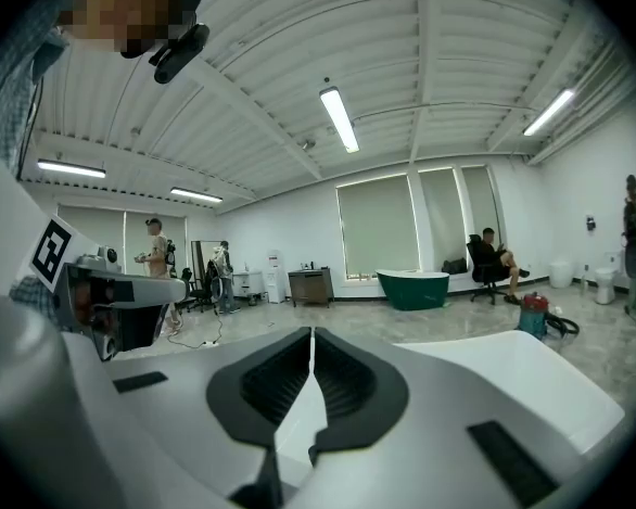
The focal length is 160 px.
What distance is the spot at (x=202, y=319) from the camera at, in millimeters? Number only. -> 2822
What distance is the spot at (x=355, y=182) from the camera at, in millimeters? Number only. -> 3687
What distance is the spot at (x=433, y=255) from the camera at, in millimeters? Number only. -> 3095
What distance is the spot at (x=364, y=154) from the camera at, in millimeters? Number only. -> 3034
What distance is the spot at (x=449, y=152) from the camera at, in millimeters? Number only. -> 2477
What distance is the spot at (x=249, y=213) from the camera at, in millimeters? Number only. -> 4809
